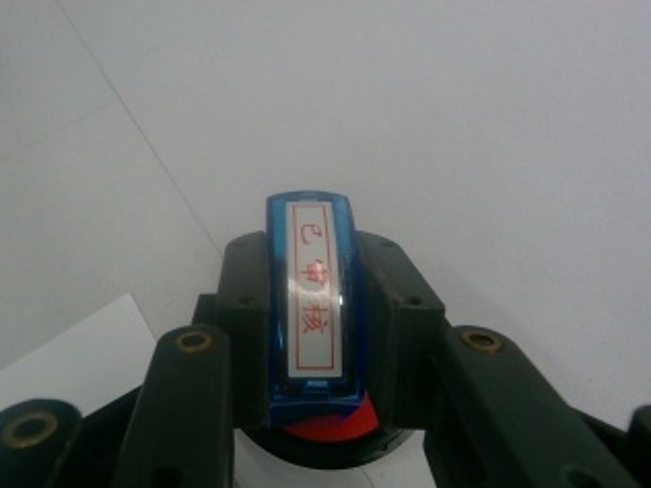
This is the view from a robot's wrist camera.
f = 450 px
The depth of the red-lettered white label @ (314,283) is 8.7 cm.
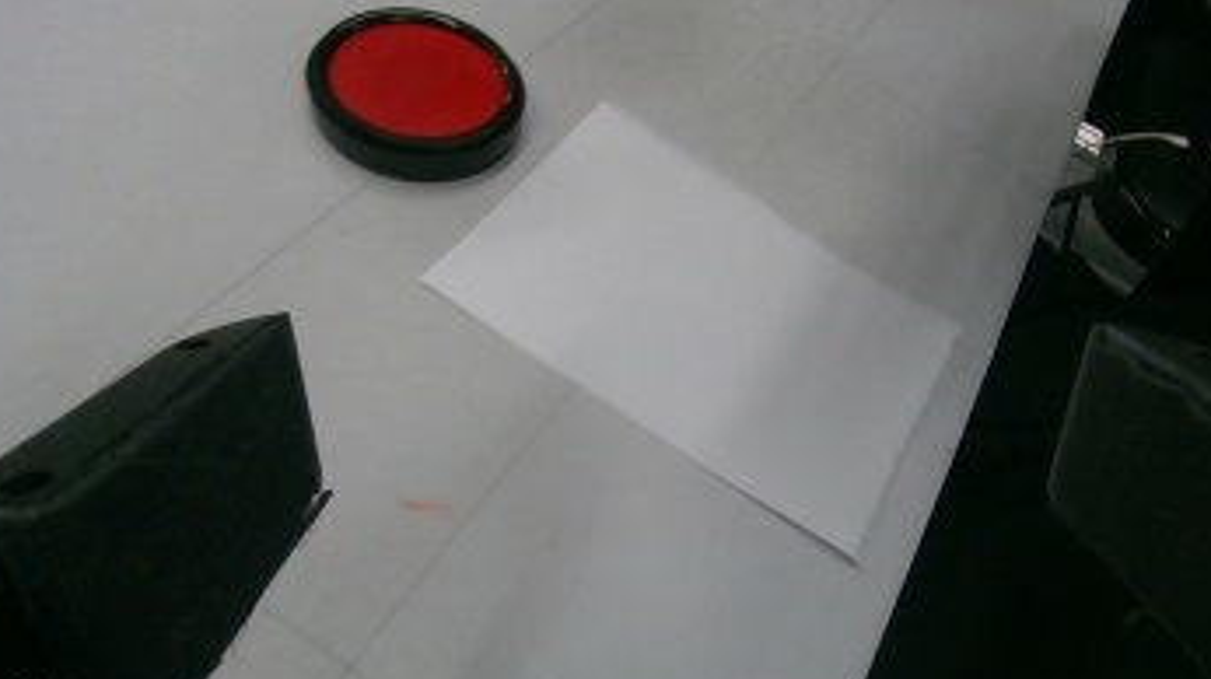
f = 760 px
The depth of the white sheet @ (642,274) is 24.5 cm.
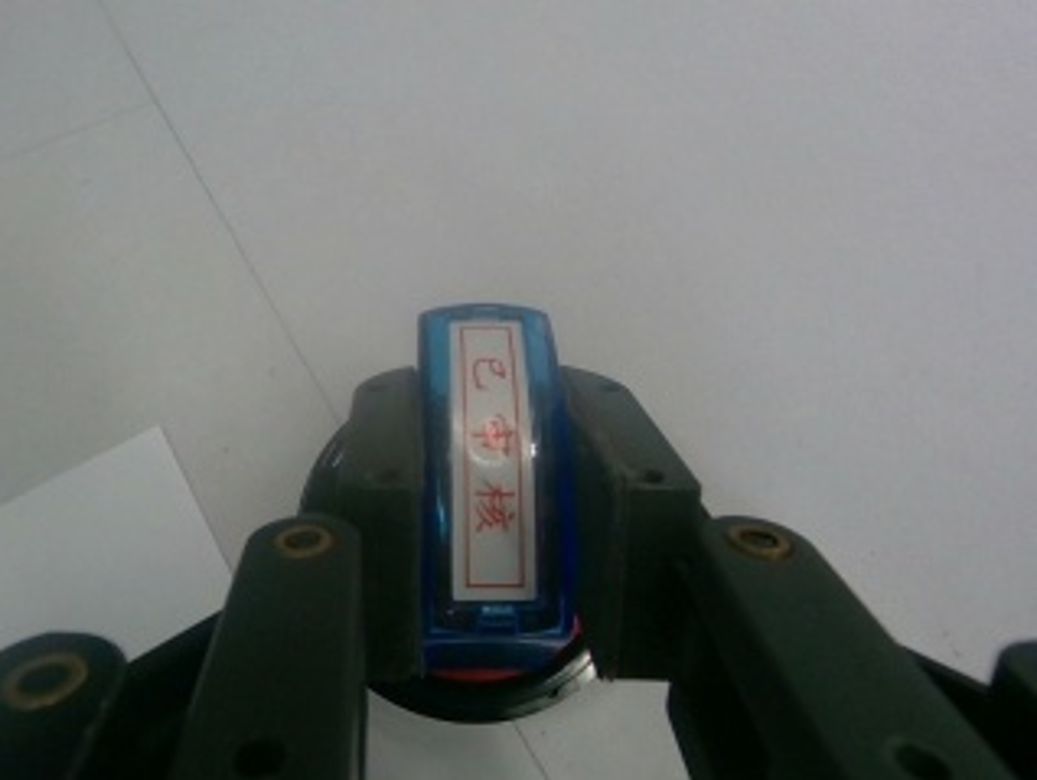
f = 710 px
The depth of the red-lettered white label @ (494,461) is 8.3 cm.
